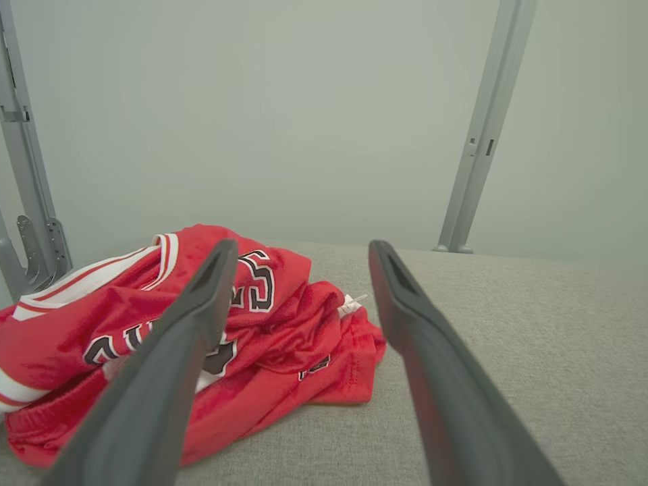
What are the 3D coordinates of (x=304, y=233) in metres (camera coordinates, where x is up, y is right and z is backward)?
(0.024, -0.049, -0.815)

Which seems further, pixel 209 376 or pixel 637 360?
pixel 637 360

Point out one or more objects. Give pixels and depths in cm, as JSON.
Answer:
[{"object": "garment", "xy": [265, 352], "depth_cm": 23.9}]

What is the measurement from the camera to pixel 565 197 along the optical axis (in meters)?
0.812

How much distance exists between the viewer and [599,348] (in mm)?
340

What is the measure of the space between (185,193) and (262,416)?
647 mm

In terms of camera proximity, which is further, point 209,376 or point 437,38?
point 437,38

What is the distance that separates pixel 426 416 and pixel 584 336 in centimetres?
37.9

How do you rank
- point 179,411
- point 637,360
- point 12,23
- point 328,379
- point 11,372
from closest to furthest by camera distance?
point 179,411 → point 11,372 → point 328,379 → point 637,360 → point 12,23

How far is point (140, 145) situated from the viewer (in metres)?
0.698

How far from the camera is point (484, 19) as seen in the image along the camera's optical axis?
637mm

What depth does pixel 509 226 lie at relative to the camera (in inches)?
33.07

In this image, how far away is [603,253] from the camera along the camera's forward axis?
0.883 meters

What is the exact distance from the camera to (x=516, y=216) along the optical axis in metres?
0.829

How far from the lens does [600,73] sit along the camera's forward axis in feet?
2.278

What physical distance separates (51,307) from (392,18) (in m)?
0.708

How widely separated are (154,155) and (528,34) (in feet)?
2.661

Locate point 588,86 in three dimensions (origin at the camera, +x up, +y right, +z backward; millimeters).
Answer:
(324, 546, -705)
